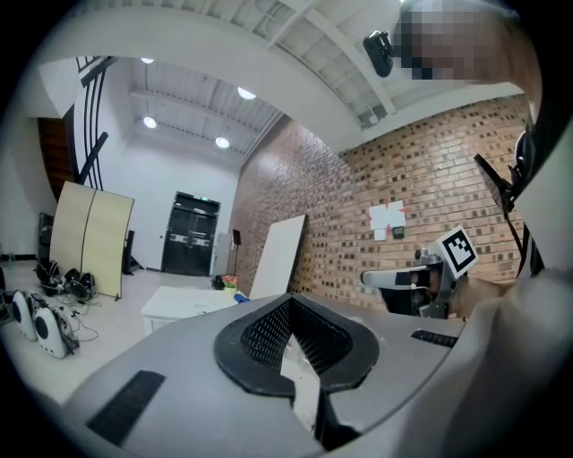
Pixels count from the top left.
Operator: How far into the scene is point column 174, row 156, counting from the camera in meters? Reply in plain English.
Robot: 4.40 meters or so.
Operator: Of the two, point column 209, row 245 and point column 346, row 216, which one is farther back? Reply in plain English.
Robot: I think point column 209, row 245.
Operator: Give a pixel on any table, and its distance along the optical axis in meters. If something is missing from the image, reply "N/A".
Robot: column 180, row 302, 0.77 meters
